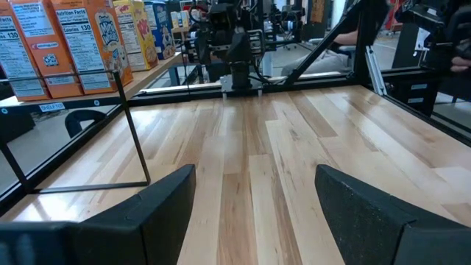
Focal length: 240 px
(1) In the end effector frame, what up/down move lines me up with the orange box at pixel (34, 14) (inches)?
Solution: Move 3.7 inches up.
(2) How far left or right of the fingertips is the orange box at pixel (34, 14) (inches)?
Solution: Probably 9.8 inches left.
(3) Is the gripper going to be short of the orange box at pixel (34, 14) even after moving 14 inches in the direction it points? (yes/no)
Solution: no
